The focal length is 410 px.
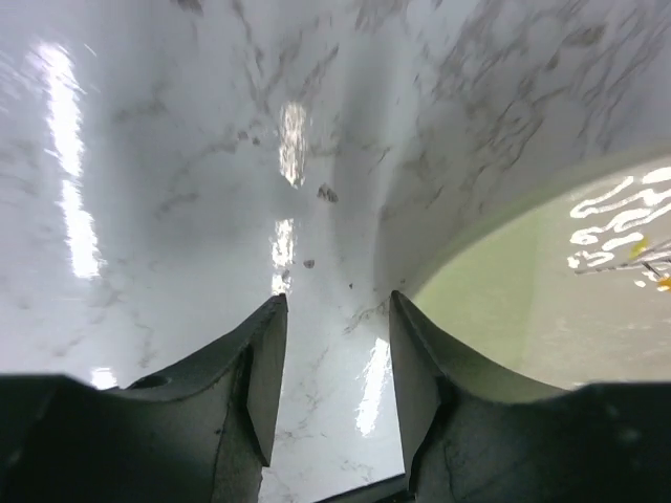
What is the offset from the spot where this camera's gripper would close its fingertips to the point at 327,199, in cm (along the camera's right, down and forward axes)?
(-0.4, -4.2, 2.8)

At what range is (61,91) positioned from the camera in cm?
12.3

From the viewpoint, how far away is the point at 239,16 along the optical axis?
0.439 feet

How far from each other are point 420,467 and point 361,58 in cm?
13.9

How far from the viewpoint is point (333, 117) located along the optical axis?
163 millimetres

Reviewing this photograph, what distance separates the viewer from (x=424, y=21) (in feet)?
0.525

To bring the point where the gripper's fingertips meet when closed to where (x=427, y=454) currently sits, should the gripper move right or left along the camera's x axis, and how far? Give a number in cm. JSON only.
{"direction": "right", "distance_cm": 2.0}

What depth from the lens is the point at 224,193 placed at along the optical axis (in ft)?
0.518

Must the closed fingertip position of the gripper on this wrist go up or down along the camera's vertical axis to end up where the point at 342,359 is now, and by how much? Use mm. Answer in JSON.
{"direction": "down", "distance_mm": 40}

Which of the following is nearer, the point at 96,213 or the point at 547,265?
the point at 96,213

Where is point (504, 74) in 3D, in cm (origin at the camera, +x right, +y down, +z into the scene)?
(7.5, -8.2, 18.7)

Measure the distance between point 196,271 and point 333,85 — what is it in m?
0.092

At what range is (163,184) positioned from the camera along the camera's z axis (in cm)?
14.7

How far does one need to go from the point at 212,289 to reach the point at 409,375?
0.100m

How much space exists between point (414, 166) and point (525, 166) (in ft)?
0.234

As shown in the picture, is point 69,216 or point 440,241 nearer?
point 69,216

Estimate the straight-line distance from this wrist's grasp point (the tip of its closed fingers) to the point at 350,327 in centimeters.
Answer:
7.1

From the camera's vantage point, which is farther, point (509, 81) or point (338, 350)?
point (338, 350)

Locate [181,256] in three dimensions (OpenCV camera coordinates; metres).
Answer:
(-0.063, 0.001, 0.162)

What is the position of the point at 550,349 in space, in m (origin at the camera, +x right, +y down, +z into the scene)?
(0.159, 0.073, 0.310)

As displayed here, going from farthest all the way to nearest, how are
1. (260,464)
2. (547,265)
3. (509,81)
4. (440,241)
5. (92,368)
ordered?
(547,265) > (440,241) > (509,81) > (92,368) > (260,464)

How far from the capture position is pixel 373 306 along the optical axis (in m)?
0.217

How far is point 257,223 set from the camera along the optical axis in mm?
169

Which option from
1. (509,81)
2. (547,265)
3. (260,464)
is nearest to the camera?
(260,464)

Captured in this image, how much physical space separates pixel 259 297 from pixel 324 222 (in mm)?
44

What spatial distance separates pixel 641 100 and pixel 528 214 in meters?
0.091

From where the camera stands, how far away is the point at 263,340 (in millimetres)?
105
